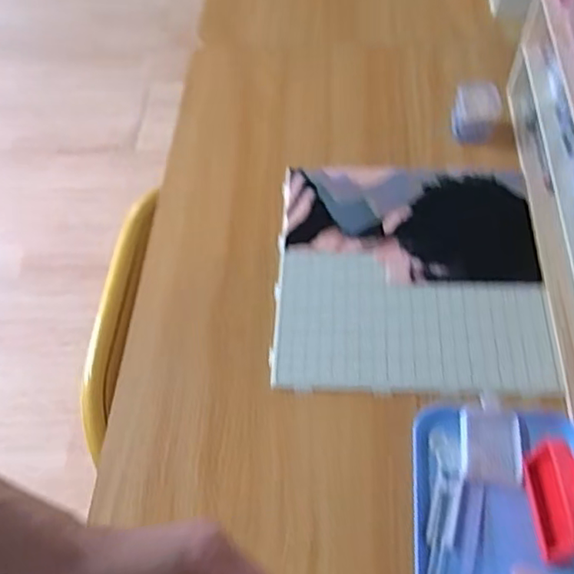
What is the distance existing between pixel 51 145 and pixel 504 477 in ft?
5.474

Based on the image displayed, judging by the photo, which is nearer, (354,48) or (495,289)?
(495,289)

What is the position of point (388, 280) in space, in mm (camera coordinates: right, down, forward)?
(108, -7, 642)

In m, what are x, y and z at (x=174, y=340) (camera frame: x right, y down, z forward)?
(-0.119, 0.056, 0.652)

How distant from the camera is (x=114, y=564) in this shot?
13.38 inches

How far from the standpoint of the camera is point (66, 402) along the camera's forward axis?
1383mm

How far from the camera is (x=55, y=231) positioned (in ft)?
5.470

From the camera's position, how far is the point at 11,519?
0.342 metres

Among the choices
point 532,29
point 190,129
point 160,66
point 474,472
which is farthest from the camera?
point 160,66

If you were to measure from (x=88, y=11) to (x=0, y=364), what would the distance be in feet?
4.277

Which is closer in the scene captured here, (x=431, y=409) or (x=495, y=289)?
(x=431, y=409)

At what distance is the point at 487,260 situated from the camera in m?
0.639

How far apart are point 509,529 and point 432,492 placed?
0.223ft

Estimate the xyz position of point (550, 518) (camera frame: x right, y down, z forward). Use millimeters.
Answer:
(209, 183, 482)

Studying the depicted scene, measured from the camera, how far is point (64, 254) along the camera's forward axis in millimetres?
1618

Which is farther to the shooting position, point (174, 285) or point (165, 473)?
point (174, 285)

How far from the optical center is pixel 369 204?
2.259 ft

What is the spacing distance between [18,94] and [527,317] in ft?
5.854

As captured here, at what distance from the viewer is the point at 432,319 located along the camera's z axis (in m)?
0.616

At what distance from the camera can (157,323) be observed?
665 millimetres

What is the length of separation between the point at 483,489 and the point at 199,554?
28.4 centimetres

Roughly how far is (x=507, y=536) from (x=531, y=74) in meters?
0.496

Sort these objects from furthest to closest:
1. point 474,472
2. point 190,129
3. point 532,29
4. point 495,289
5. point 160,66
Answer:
point 160,66 > point 190,129 > point 532,29 > point 495,289 > point 474,472
